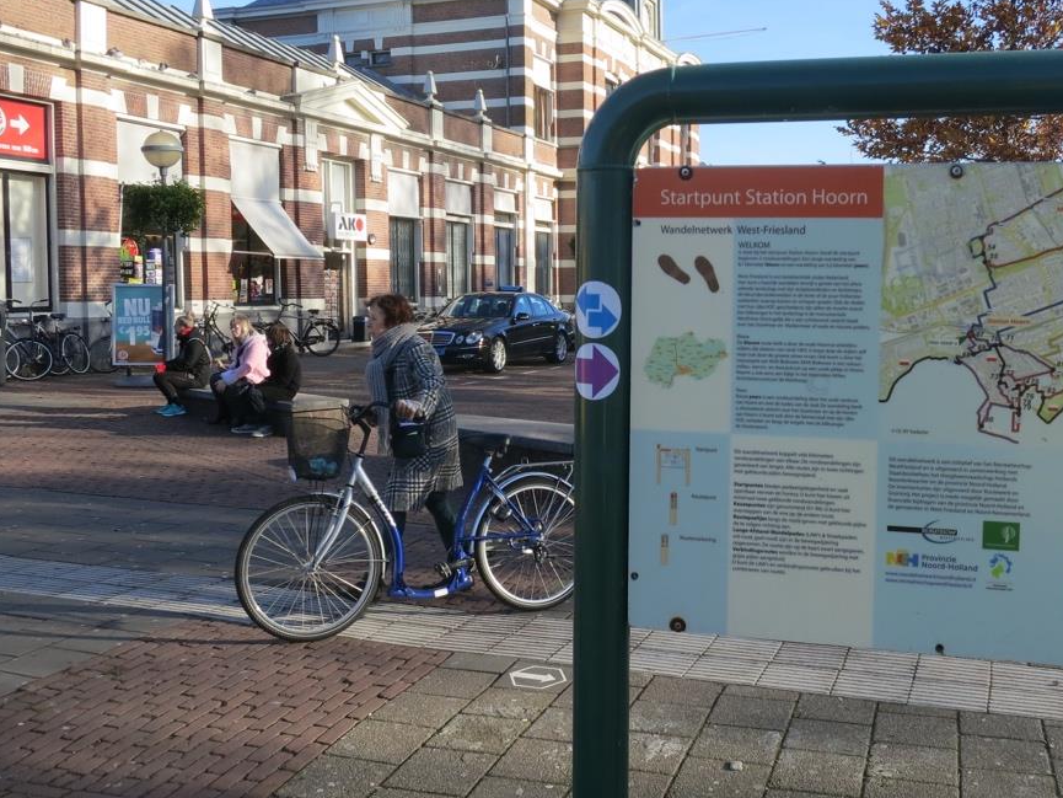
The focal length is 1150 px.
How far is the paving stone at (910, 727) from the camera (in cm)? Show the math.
Edge pixels: (875, 724), (956, 731)
Physical size ≈ 30.9 cm
Size in pixels = sqrt((956 - 875)^2 + (731 - 724)^2) = 81 px
Depth = focal length * physical size / size in pixels = 1150 * 30.9 / 81 = 438.7 cm
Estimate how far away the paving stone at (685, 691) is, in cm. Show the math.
Edge pixels: (638, 679), (724, 689)
Physical size ≈ 36.0 cm
Size in pixels = sqrt((724 - 638)^2 + (689 - 679)^2) = 87 px
Depth = focal length * physical size / size in pixels = 1150 * 36.0 / 87 = 475.9 cm
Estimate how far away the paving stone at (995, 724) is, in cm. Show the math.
Edge pixels: (958, 722), (1042, 731)
Physical size ≈ 32.2 cm
Size in pixels = sqrt((1042 - 958)^2 + (731 - 722)^2) = 84 px
Depth = focal length * physical size / size in pixels = 1150 * 32.2 / 84 = 440.8 cm
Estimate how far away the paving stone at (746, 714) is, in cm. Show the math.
Edge pixels: (715, 704), (789, 716)
Physical size ≈ 29.7 cm
Size in pixels = sqrt((789 - 715)^2 + (716 - 704)^2) = 75 px
Depth = focal length * physical size / size in pixels = 1150 * 29.7 / 75 = 455.4 cm
